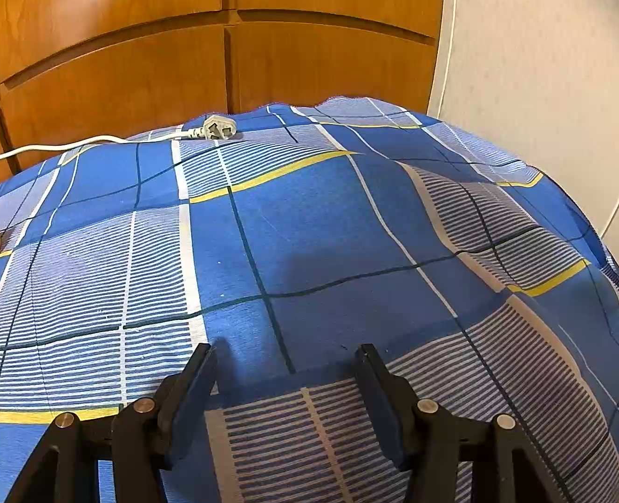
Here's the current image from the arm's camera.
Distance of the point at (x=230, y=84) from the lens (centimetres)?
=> Approx. 34.7 cm
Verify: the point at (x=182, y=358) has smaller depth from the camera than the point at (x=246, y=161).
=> Yes
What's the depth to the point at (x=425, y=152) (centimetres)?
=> Approx. 30.8 cm
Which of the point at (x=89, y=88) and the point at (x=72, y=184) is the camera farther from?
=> The point at (x=89, y=88)
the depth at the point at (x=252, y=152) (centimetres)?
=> Approx. 21.5 cm
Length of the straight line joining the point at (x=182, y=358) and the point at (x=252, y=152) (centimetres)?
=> Approx. 16.5 cm
